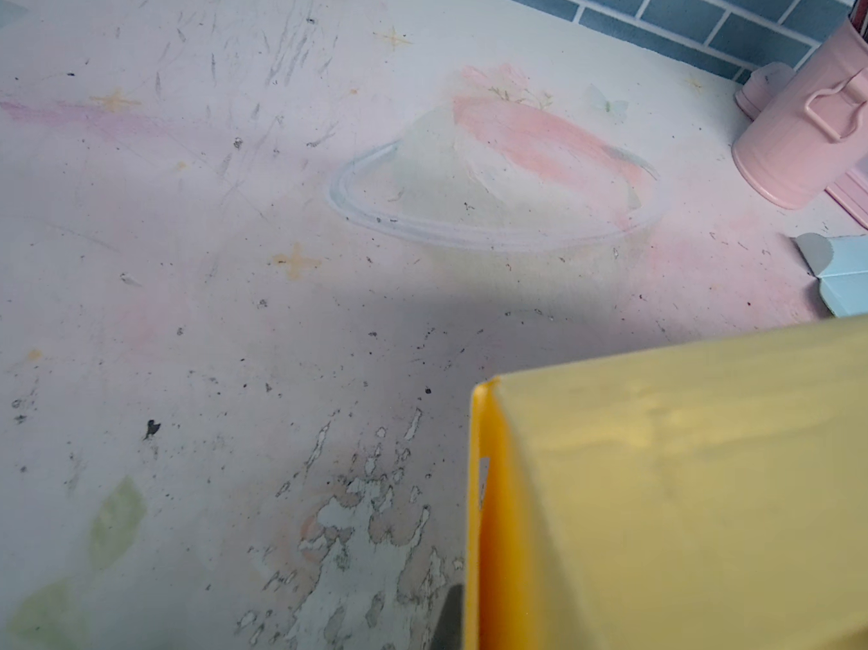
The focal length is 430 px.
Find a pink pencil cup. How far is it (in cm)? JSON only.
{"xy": [846, 101], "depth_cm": 34.3}
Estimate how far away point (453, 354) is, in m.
0.242
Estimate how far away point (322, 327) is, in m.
0.226
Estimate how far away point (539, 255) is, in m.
0.295
